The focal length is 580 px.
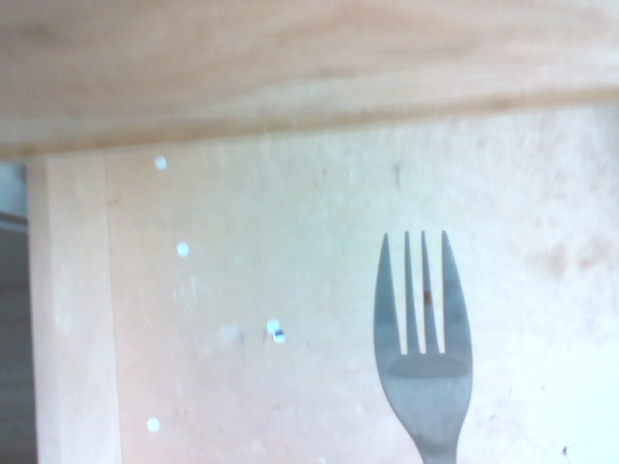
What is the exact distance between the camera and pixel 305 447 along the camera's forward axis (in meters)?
0.393

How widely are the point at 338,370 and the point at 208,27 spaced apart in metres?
0.252

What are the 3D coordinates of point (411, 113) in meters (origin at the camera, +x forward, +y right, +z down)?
(0.220, 0.038, -0.042)

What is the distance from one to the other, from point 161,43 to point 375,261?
226mm

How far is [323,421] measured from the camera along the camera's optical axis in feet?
1.294

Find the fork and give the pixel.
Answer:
(425, 378)

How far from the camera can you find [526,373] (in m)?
0.393

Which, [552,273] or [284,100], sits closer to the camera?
[284,100]

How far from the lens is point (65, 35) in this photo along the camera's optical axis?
0.734 feet

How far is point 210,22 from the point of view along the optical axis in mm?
223

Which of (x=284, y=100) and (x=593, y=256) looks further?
(x=593, y=256)

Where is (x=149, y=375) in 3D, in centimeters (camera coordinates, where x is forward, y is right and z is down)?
(39.9, -10.9, 10.1)

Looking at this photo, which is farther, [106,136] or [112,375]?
[112,375]

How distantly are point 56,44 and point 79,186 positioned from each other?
0.159 m

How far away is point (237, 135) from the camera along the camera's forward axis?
222 mm

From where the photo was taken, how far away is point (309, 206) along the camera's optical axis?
0.406m

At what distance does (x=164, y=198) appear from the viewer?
1.343 ft

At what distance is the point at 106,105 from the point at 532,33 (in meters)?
0.161
